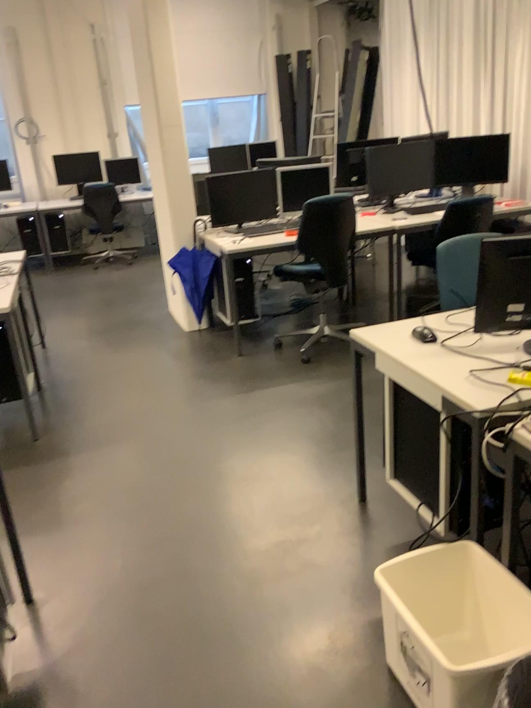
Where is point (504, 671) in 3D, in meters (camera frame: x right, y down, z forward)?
(0.56, 0.74, 1.53)

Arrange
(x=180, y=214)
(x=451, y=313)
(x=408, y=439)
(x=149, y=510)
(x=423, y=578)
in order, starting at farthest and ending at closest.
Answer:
(x=180, y=214) > (x=149, y=510) > (x=451, y=313) > (x=408, y=439) > (x=423, y=578)

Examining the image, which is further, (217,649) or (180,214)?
(180,214)

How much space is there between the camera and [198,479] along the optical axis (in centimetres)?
292

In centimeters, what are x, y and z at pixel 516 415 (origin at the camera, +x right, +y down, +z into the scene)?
(66, 16, 171)

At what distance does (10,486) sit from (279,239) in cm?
232

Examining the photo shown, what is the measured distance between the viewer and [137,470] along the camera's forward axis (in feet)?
9.99

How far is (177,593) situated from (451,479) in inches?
39.1

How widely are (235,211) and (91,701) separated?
3.60 meters

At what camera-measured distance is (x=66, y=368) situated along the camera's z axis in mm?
4375

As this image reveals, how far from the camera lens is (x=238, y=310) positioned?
14.9 feet

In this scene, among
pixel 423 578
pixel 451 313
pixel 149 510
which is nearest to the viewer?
pixel 423 578

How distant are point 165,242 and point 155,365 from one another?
1.12 metres

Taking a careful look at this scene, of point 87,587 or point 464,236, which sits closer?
point 87,587

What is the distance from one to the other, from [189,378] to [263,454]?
1145 mm

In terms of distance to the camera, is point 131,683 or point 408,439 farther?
point 408,439

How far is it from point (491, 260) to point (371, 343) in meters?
0.49

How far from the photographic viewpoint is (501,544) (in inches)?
80.3

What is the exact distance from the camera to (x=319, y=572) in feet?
7.46

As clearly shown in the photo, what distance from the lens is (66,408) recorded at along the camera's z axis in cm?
378

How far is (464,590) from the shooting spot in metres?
1.88

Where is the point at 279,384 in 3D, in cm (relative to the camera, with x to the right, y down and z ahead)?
(8, 18, 386)

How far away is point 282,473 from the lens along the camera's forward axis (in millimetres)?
2910
